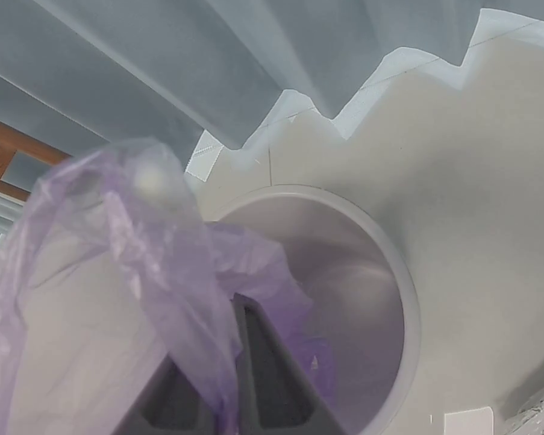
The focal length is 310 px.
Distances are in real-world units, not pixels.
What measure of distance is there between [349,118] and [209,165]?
0.317m

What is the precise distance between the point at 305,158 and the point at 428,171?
8.34 inches

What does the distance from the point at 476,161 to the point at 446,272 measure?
16.0 centimetres

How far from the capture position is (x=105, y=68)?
0.442 metres

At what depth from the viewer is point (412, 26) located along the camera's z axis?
0.389 metres

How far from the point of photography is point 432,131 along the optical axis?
0.445 m

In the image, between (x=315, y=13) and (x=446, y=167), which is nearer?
(x=315, y=13)

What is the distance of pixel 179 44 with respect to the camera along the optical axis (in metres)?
0.384

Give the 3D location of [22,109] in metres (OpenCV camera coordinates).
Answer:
(-0.506, -0.197, 0.482)

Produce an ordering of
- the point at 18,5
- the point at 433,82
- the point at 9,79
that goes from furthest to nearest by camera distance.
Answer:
the point at 433,82, the point at 9,79, the point at 18,5

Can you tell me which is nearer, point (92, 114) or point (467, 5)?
point (467, 5)

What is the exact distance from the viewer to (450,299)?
0.382m

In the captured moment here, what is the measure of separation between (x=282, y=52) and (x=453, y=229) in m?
0.329

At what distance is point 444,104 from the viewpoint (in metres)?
0.443

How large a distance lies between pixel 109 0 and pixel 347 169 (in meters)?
0.432

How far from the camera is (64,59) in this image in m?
0.386

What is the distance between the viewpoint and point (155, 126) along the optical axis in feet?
1.845

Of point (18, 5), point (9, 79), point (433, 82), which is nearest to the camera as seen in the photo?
point (18, 5)

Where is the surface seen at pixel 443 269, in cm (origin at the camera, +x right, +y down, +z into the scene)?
(22.6, 7.5, 39.5)

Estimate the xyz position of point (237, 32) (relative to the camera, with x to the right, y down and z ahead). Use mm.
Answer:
(-49, -286, 424)

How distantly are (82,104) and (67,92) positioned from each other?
3.3 centimetres

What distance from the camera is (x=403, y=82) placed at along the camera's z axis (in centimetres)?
48.6

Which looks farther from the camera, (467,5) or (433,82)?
(433,82)
